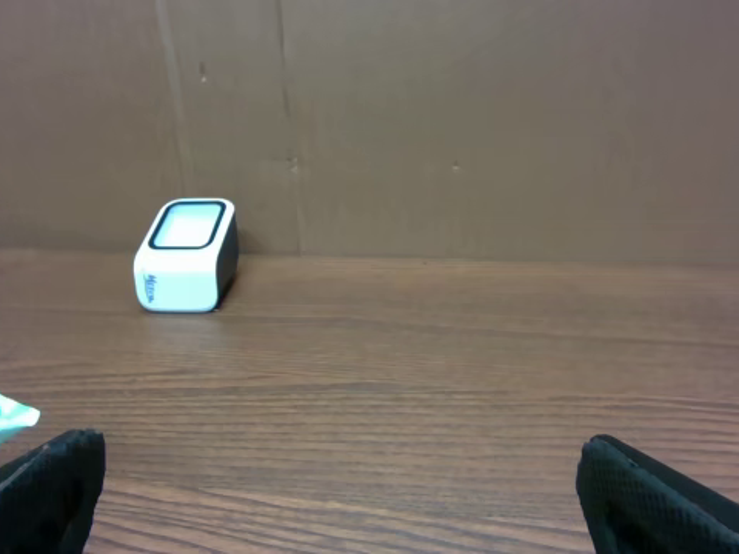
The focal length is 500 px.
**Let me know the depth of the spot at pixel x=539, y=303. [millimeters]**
528 mm

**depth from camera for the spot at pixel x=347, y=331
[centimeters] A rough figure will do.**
48 cm

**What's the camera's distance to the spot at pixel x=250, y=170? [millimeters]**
616 mm

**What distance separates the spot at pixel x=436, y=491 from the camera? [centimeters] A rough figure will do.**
31 cm

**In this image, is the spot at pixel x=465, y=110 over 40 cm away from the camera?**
yes

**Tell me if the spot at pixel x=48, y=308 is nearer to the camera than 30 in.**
yes

